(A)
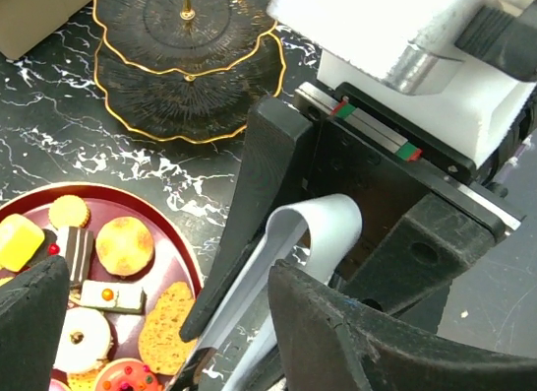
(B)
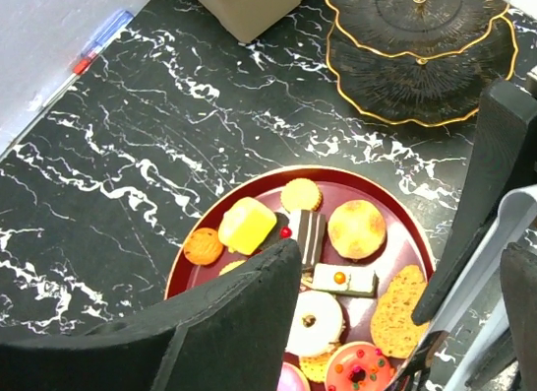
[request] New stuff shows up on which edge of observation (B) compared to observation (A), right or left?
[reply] left
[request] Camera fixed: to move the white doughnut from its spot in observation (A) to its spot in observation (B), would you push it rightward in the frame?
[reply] yes
